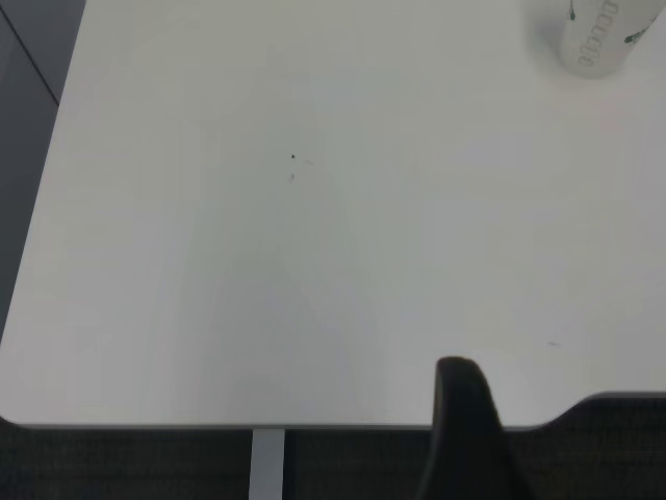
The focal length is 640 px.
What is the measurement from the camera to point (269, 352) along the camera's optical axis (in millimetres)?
488

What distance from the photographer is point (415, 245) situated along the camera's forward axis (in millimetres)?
525

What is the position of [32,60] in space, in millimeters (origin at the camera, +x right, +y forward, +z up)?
(-494, 1036, 317)

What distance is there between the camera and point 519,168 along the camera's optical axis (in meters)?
0.56

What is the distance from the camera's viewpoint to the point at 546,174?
55.2 cm

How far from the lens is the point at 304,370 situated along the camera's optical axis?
481 mm

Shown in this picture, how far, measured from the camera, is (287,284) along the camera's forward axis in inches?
20.18

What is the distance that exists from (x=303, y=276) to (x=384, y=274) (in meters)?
0.07

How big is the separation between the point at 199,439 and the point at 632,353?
3.346 feet

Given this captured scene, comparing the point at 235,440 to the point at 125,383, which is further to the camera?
the point at 235,440

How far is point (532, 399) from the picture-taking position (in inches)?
18.38

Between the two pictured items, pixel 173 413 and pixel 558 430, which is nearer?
pixel 173 413

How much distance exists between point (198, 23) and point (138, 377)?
1.180 feet

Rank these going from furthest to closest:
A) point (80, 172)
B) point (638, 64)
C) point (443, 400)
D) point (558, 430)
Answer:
1. point (558, 430)
2. point (638, 64)
3. point (80, 172)
4. point (443, 400)

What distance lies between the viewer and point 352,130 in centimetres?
57.7

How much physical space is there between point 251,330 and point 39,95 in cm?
76.4

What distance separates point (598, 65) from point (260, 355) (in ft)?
1.29

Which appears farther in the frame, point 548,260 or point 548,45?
point 548,45

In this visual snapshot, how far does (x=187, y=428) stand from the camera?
1.552 ft

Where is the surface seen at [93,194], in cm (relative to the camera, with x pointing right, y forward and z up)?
(-21.3, 55.5, 5.5)

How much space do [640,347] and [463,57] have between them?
12.12 inches

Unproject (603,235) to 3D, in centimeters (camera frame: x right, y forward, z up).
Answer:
(21.4, 52.4, 1.8)

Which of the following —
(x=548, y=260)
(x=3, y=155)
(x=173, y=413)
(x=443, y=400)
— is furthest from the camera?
(x=3, y=155)
